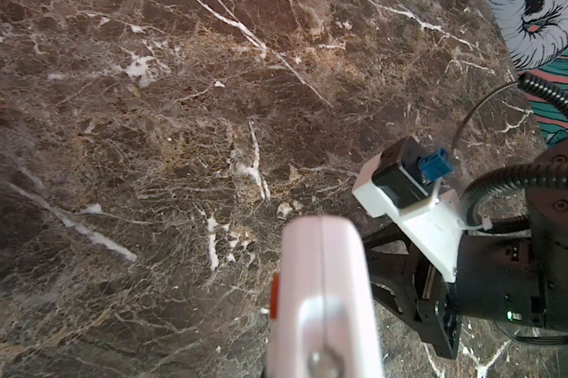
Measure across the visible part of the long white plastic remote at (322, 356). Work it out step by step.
Actual span ≈ 2.0 cm
Endpoints: (267, 360), (380, 353)
Span in the image = √((380 − 267)² + (360 − 353)²) = 113 px
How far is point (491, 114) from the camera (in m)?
0.571
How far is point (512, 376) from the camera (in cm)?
40.7
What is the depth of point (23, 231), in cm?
20.3
